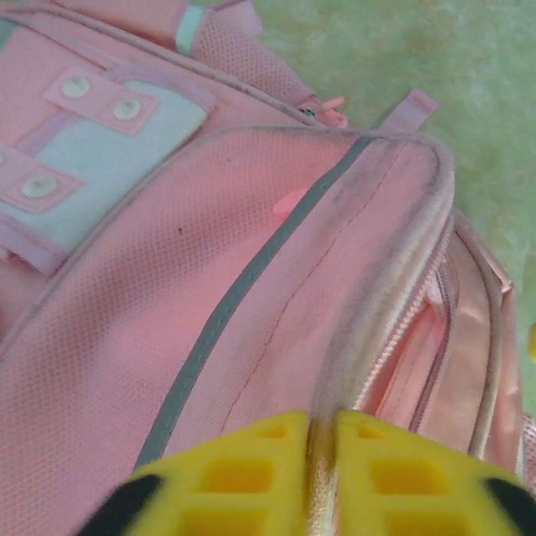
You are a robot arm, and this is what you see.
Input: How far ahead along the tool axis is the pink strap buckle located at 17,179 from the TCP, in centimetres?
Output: In the pointing direction, the distance still to close between the jaws and the pink strap buckle located at 17,179 is 15.0 centimeters.
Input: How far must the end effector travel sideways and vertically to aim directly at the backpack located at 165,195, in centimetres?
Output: Pointing the fingers straight at the backpack located at 165,195 calls for a shift of 7.5 centimeters to the left and 0.1 centimeters up.
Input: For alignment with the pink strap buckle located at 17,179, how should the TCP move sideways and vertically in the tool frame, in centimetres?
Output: To face the pink strap buckle located at 17,179 head-on, the hand should translate 16.1 centimeters to the left and 0.2 centimeters up.
